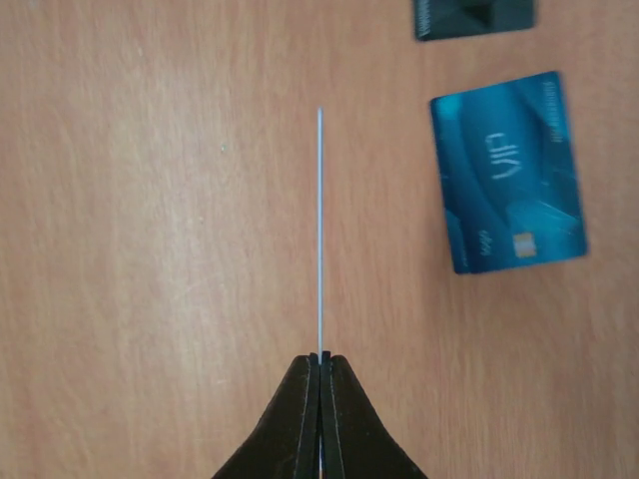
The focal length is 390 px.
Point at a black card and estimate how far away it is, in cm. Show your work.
Pixel: (474, 16)
Endpoints: (414, 20), (535, 20)
Size in pixels = 535 − 414 = 121 px
Real size ≈ 5.3 cm
Depth = focal length × real size / size in pixels = 390 × 5.3 / 121 = 17.1 cm
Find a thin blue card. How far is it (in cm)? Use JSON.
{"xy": [319, 230], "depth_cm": 20.1}
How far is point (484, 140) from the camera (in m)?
0.181
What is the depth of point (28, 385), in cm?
24.6
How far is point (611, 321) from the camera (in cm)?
18.0
